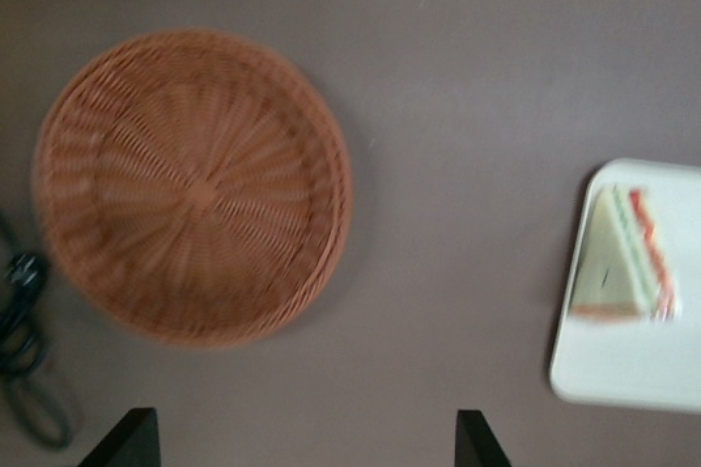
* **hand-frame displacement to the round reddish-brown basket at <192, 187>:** 14 centimetres to the left; 6 centimetres up; 36 centimetres forward.
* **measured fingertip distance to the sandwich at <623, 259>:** 42 centimetres.
